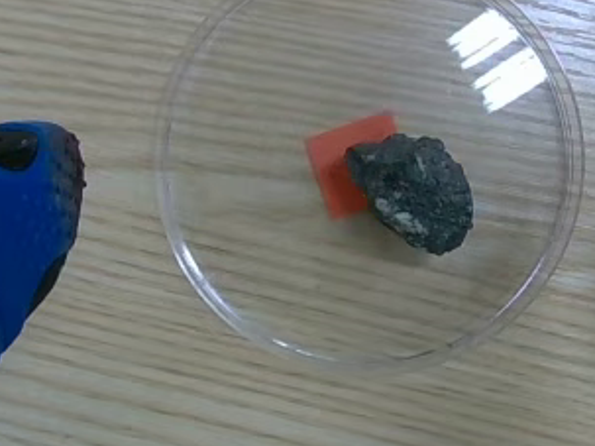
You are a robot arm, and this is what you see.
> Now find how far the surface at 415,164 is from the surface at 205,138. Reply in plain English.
Taking depth into account, the surface at 205,138 and the surface at 415,164 are 5.0 cm apart.
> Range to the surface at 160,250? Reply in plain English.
Relative to the camera, the surface at 160,250 sits at a depth of 18.0 cm.
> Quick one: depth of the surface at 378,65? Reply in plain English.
Looking through the camera, the surface at 378,65 is about 17.8 cm away.
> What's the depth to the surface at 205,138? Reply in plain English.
The surface at 205,138 is at a depth of 18.0 cm.
